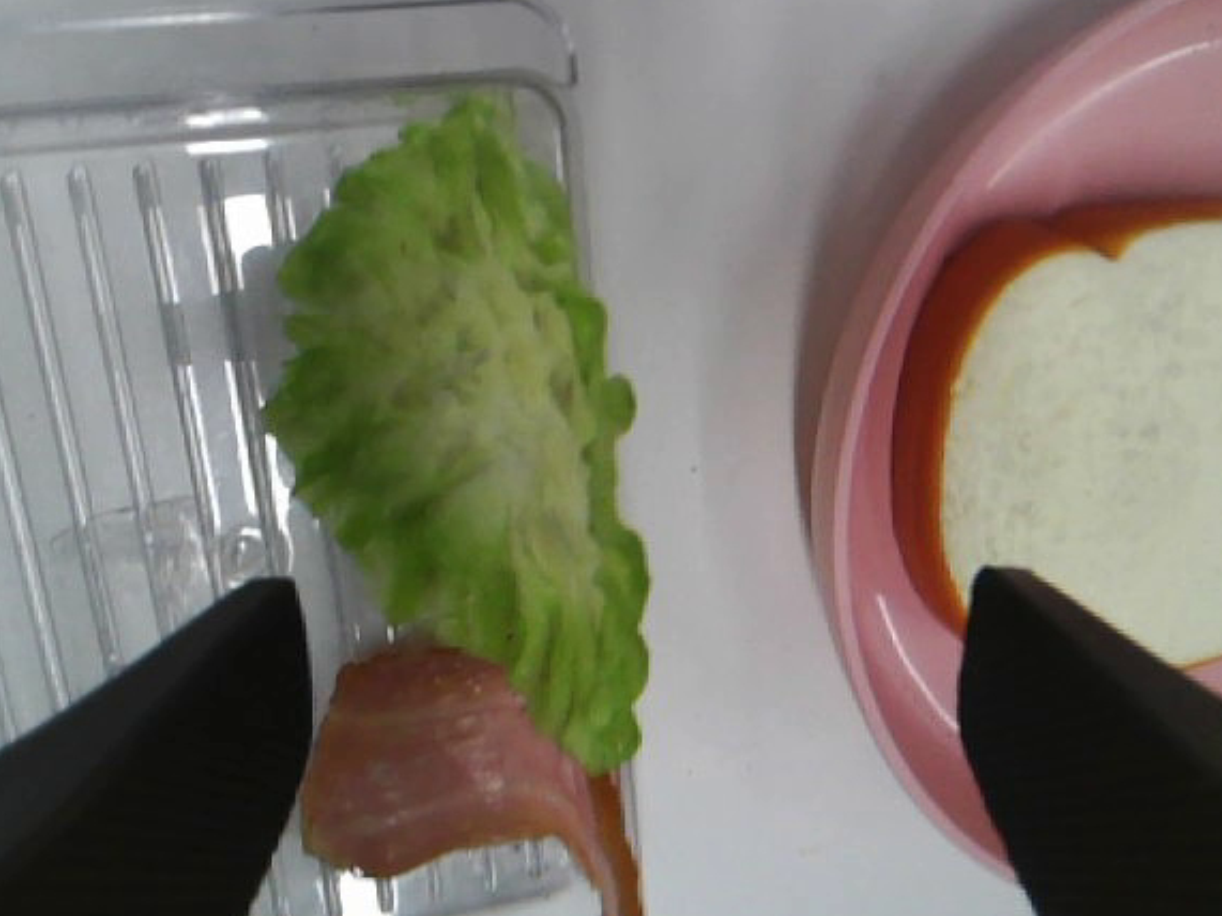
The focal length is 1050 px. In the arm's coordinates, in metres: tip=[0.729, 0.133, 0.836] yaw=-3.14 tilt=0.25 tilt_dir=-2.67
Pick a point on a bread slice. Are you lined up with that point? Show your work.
Bread slice: pixel (1111, 407)
Where the gripper would land: (596, 572)
Error right in the picture ~ 0.121 m
Error up in the picture ~ 0.001 m
Picture right, in the arm's axes = (cos(yaw), sin(yaw)) = (cos(-3.14), sin(-3.14)) = (-1.000, -0.002)
Picture up, in the arm's axes = (-sin(yaw), cos(yaw)) = (0.002, -1.000)
Move = error right * picture right + error up * picture up = 0.121 * (-1.000, -0.002) + 0.001 * (0.002, -1.000) = (-0.121, -0.001) m
New position = tip + move = (0.729, 0.133) + (-0.121, -0.001) = (0.608, 0.132) m
Length of the move = sqrt((-0.121)**2 + (-0.001)**2) = 0.121 m
Lined up (within 0.02 m)? 0.121 >= 0.02, so no
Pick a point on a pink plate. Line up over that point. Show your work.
Pink plate: pixel (1190, 95)
Where the gripper would land: (596, 572)
Error right in the picture ~ 0.145 m
Error up in the picture ~ 0.064 m
Picture right, in the arm's axes = (cos(yaw), sin(yaw)) = (cos(-3.14), sin(-3.14)) = (-1.000, -0.002)
Picture up, in the arm's axes = (-sin(yaw), cos(yaw)) = (0.002, -1.000)
Move = error right * picture right + error up * picture up = 0.145 * (-1.000, -0.002) + 0.064 * (0.002, -1.000) = (-0.145, -0.064) m
New position = tip + move = (0.729, 0.133) + (-0.145, -0.064) = (0.584, 0.069) m
Length of the move = sqrt((-0.145)**2 + (-0.064)**2) = 0.158 m
Lined up to begin with (within 0.02 m)? 0.158 >= 0.02, so no
